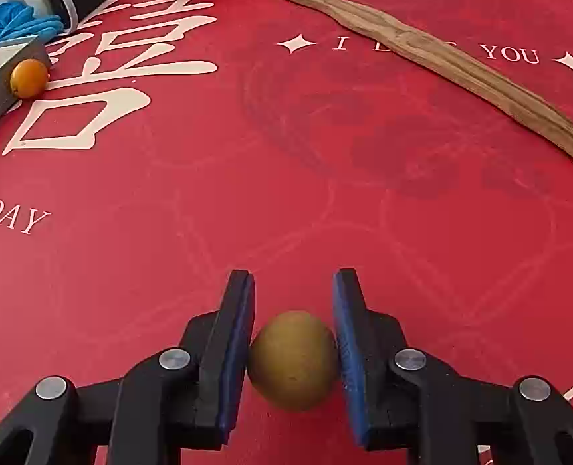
What depth does the camera see the brownish-yellow round fruit at 292,359 at? No need to be exact.
10 cm.
Is the spot at 233,438 nearer than 20 cm to the camera or not? Answer yes or no.
Yes.
Of the spot at 455,141 and the spot at 149,46, which lies nearer to the camera?
The spot at 455,141.
Under 12 cm from the camera, the spot at 260,119? Answer yes or no.
No.
How far away does the spot at 416,124 sit from the point where this was shot? No need to be exact.
19 cm.
does the spot at 166,24 sit further than 80 cm away from the lens
Answer yes or no.
No.
Could you estimate how far the spot at 93,191 is from the camera? No need to be exact.
20 cm.
